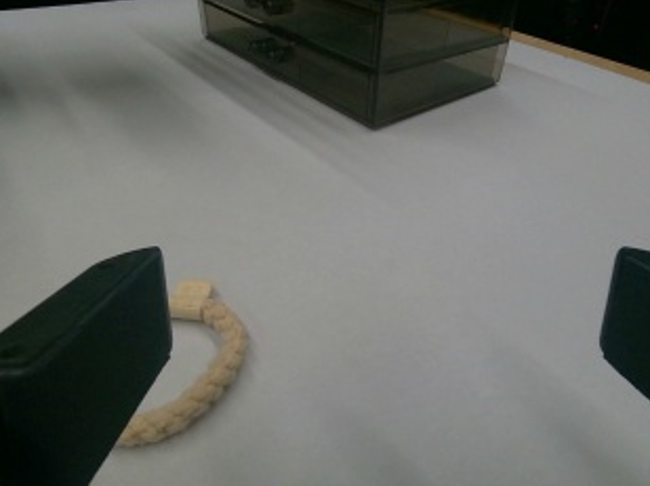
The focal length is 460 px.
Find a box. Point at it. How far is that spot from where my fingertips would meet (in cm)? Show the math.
Where the fingertips would meet: at (382, 260), depth ~ 11.2 cm
Box: at (392, 47), depth ~ 26.3 cm
Ahead = object depth - fingertip depth = 26.3 - 11.2 = 15.1 cm
Right of the fingertips ~ 1.8 cm
Down from the fingertips ~ -11.3 cm
Straight-line distance = sqrt(ahead**2 + right**2 + down**2) = sqrt(15.1**2 + 1.8**2 + (-11.3)**2) = 18.9 cm
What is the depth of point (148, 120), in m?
0.290
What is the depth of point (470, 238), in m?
0.208
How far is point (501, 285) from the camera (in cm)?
18.5
